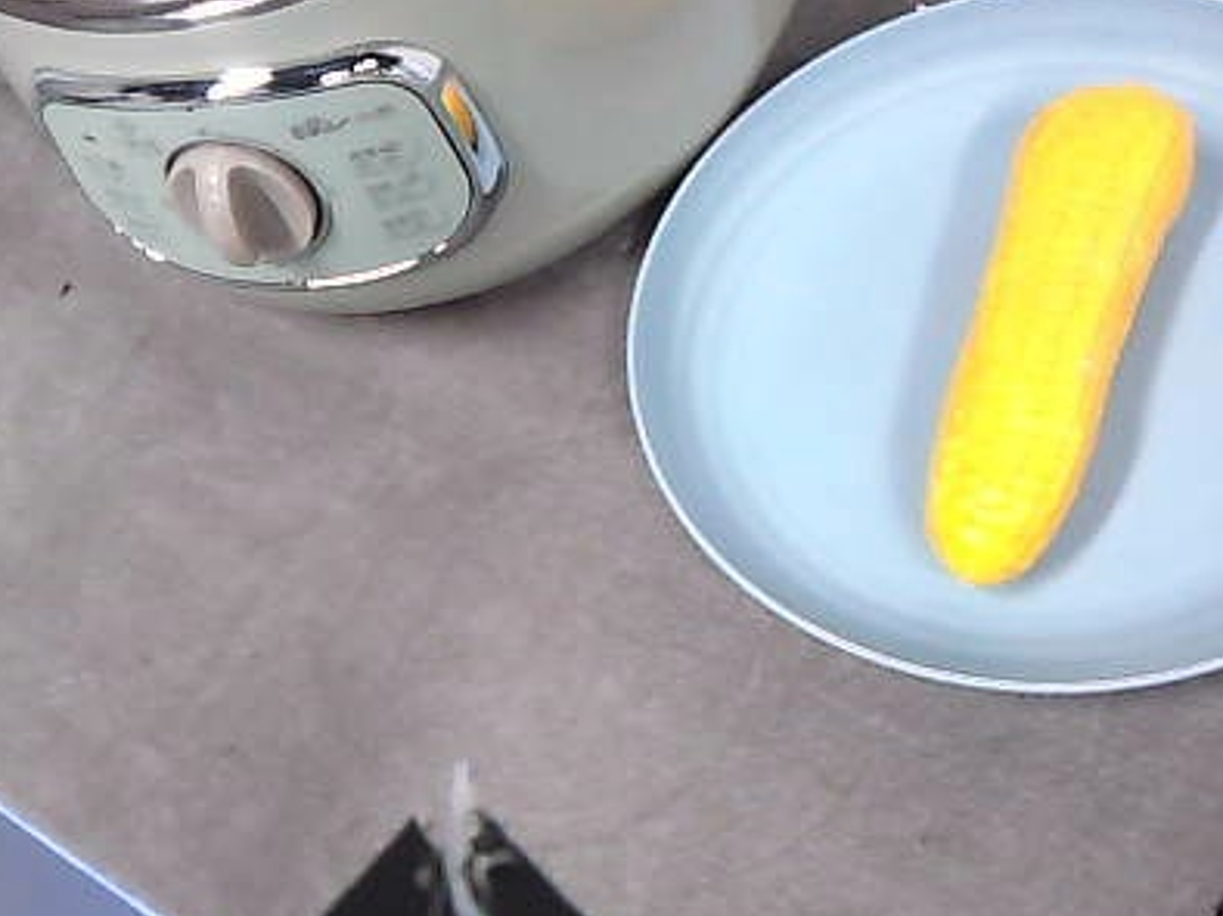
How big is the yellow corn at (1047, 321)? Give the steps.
Physical size: about 13.1 cm
Endpoints: (956, 572), (1134, 85)
Apparent size = sqrt((1134 - 956)^2 + (572 - 85)^2) = 519 px
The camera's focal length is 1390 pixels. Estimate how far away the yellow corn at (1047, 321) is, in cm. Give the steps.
Depth = focal length * physical size / apparent size = 1390 * 13.1 / 519 = 35.1 cm
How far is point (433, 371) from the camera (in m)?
0.424
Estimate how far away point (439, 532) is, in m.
0.400
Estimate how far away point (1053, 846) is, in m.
0.318
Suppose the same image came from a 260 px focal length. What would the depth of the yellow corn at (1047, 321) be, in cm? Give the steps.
Depth = focal length * physical size / apparent size = 260 * 13.1 / 519 = 6.6 cm
